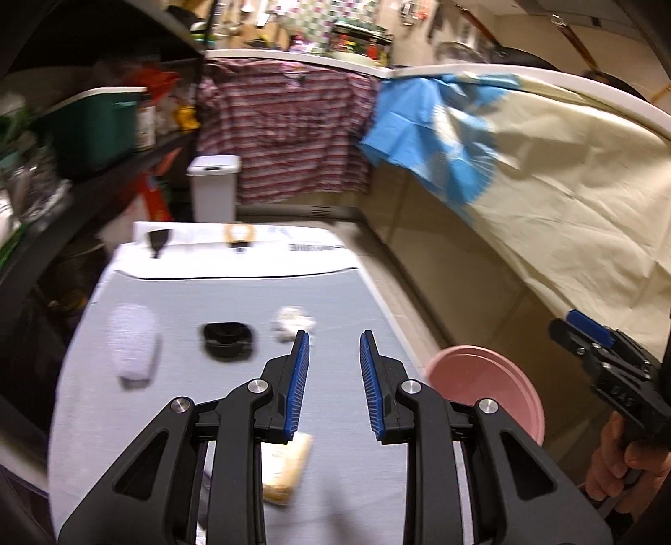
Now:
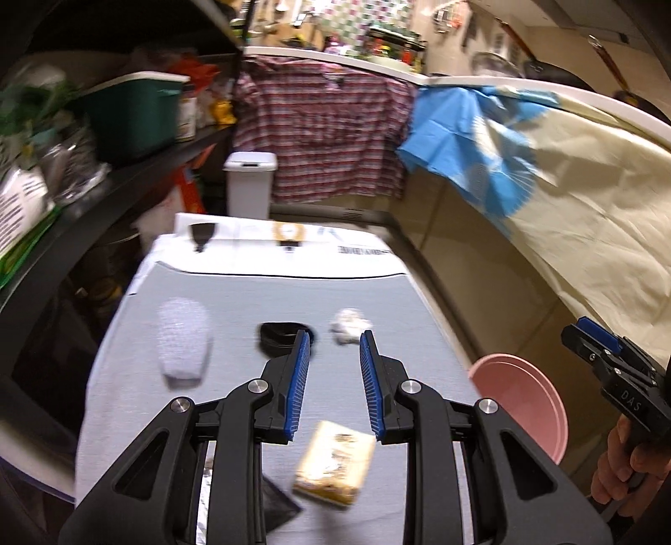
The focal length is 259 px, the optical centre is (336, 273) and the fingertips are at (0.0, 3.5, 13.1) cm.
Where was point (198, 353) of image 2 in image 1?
[145, 354]
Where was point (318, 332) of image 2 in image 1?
[258, 330]
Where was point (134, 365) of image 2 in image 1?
[93, 368]
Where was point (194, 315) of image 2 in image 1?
[141, 319]
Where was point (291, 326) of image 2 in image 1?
[232, 326]
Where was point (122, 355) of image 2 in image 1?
[84, 359]
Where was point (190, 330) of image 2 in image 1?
[137, 333]
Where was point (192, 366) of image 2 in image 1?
[140, 367]
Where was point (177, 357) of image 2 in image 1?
[126, 358]
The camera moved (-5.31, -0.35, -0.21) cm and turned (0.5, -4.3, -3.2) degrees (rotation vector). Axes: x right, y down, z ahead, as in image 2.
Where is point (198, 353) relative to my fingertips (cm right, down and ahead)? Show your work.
Match in image 1: (145, 354)
Lens distortion: too large to triangulate
Estimated depth ≈ 23.5 cm
Right of the camera ≈ -14.4 cm
Down from the camera ≈ 8.4 cm
From the fingertips = (right, down, depth) - fingertips = (-14.4, 8.4, 23.5) - (0.0, 3.5, 13.1) = (-14.4, 4.9, 10.4) cm
Is that point where the fingertips would close? no
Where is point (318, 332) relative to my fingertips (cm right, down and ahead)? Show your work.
Match in image 1: (258, 330)
Lens distortion: small
Corrected for the turn = (258, 330) rotated by (-0.5, 4.3, 3.2) degrees = (276, 327)
Shift in x = 276 - 318 = -42 px
Pixels from centre = 276 - 336 = -60 px
Depth = (focal length × move right - pixels from centre × move ahead) / shift = (259 × (-5.31) - (-60) × (-0.21)) / (-42) = (-1375.29 - 12.6) / (-42) = -1387.89 / (-42) = 33.0 cm
Right of the camera ≈ -2.4 cm
Down from the camera ≈ 7.7 cm
From the fingertips = (right, down, depth) - fingertips = (-2.4, 7.7, 33.0) - (0.0, 3.5, 13.1) = (-2.4, 4.2, 19.9) cm
Is that point where the fingertips would close? no
